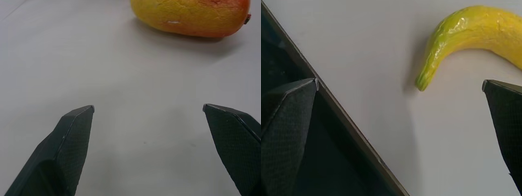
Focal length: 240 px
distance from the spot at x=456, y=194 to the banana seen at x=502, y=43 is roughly 10.5 centimetres
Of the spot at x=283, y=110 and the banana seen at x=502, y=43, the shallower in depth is the spot at x=283, y=110.
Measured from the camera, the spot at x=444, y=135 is 15.5 centimetres away.
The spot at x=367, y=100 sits 15.4 centimetres from the camera.
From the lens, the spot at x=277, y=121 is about 6.5 centimetres away.
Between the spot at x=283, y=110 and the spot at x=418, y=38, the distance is 13.4 centimetres.
